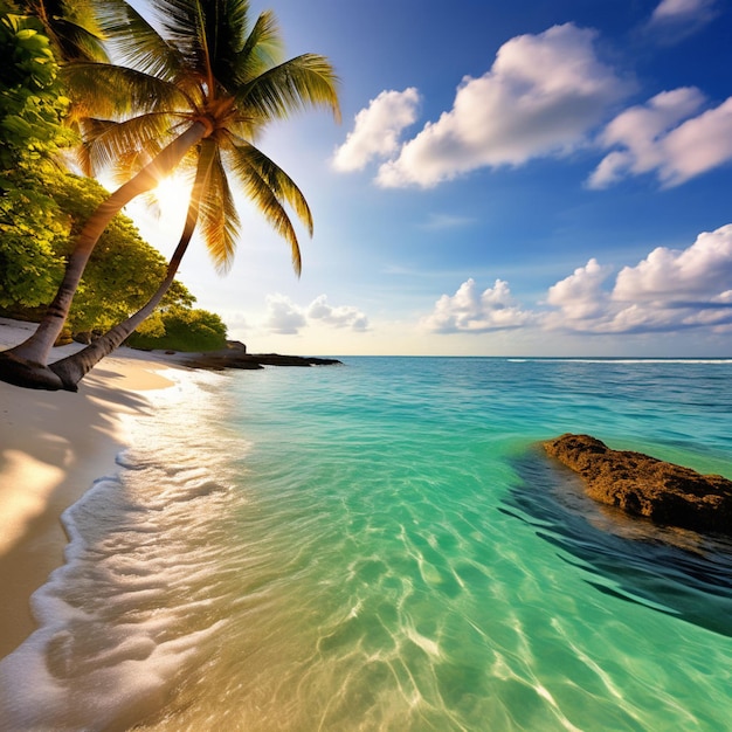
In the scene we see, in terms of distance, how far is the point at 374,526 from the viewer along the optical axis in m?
4.43

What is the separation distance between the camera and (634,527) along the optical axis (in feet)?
15.3

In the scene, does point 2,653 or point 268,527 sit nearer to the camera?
point 2,653

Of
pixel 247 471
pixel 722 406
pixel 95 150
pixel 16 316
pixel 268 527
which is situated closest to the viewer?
pixel 268 527

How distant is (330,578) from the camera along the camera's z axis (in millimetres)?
3262

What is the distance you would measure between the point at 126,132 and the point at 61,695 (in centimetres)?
1248

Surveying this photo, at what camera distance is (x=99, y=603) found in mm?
2525

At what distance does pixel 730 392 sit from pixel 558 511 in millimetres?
31029

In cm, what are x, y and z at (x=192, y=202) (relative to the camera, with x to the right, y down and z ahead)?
(-584, -549, 1102)

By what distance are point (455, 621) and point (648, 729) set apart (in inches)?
50.3

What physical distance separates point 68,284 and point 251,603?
8.96 m

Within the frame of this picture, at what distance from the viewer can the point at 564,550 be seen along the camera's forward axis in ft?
13.6

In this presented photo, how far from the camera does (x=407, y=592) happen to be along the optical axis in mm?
3197

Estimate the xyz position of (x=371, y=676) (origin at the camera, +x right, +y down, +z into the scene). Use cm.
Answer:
(4, 214, 226)

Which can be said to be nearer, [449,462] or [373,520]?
[373,520]

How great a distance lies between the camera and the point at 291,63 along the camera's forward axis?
9.28 m

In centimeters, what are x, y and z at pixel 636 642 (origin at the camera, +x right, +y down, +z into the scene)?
(227, 232, 274)

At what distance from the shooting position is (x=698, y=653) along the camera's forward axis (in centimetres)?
268

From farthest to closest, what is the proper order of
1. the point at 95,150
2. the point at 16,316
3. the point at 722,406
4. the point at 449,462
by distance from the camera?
the point at 16,316 > the point at 722,406 > the point at 95,150 > the point at 449,462

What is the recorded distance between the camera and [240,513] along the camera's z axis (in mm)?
4367

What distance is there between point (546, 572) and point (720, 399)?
86.3ft

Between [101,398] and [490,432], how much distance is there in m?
11.7

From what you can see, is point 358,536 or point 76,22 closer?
point 358,536
